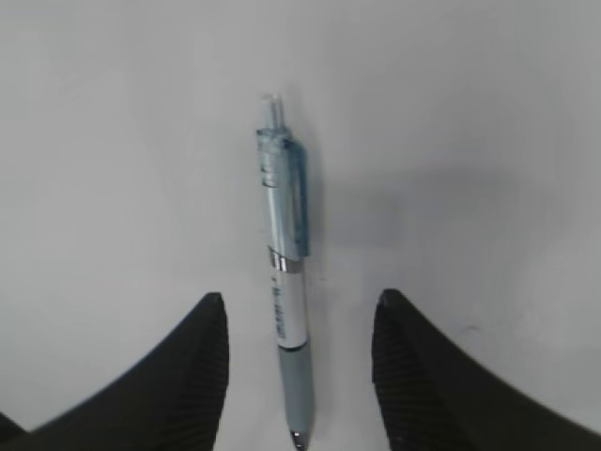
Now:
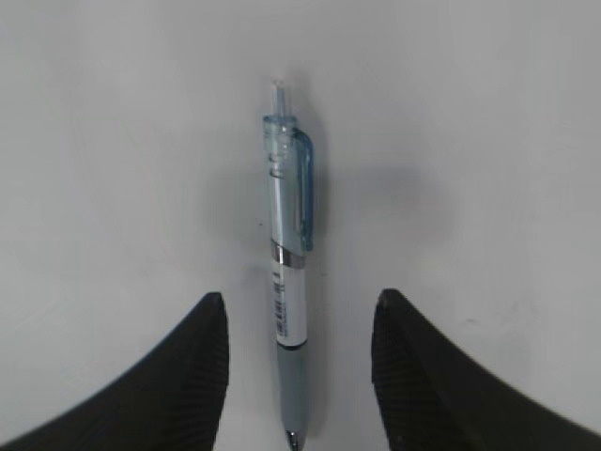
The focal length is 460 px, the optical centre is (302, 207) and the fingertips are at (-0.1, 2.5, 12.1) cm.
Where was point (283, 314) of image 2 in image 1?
[280, 317]
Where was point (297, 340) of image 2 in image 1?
[296, 342]
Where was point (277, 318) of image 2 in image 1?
[276, 320]
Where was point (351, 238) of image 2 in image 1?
[347, 244]
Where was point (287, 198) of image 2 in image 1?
[281, 207]
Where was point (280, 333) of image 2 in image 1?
[279, 335]
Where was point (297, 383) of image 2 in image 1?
[296, 384]
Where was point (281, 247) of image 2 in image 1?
[276, 253]
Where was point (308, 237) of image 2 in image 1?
[304, 243]
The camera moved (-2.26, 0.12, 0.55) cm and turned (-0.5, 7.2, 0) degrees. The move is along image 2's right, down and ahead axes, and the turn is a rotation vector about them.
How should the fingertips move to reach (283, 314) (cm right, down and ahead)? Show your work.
Match in image 1: (280, 317)
Lens distortion: small
Without the rotation = (280, 317) rotated by (0.5, -7.2, 0) degrees = (222, 314)
Disparity in x = 222 - 283 = -61 px
Pixels from centre = 222 - 302 = -80 px
Depth = (focal length * move right - pixels from centre * move ahead) / disparity = (460 * (-2.26) - (-80) * 0.55) / (-61) = (-1039.6 - (-44)) / (-61) = -995.6 / (-61) = 16.3 cm
Right of the camera = (x - centre x) * depth / focal length = (283 - 302) * 16.3 / 460 = -0.7 cm
Down from the camera = (y - centre y) * depth / focal length = (314 - 207) * 16.3 / 460 = 3.8 cm
From the fingertips = (right, down, depth) - fingertips = (-0.7, 3.8, 16.3) - (-0.1, 2.5, 12.1) = (-0.6, 1.3, 4.2) cm
Between the fingers? no
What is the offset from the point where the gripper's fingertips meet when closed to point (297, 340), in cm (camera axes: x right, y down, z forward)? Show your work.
Match in image 1: (296, 342)
Lens distortion: small
Without the rotation = (296, 342) rotated by (0.5, -7.2, 0) degrees = (238, 339)
Disparity in x = 238 - 297 = -59 px
Pixels from centre = 238 - 302 = -64 px
Depth = (focal length * move right - pixels from centre * move ahead) / disparity = (460 * (-2.26) - (-64) * 0.55) / (-59) = (-1039.6 - (-35.2)) / (-59) = -1004.4 / (-59) = 17.0 cm
Right of the camera = (x - centre x) * depth / focal length = (297 - 302) * 17.0 / 460 = -0.2 cm
Down from the camera = (y - centre y) * depth / focal length = (340 - 207) * 17.0 / 460 = 4.9 cm
From the fingertips = (right, down, depth) - fingertips = (-0.2, 4.9, 17.0) - (-0.1, 2.5, 12.1) = (-0.1, 2.4, 4.9) cm
Between the fingers? no
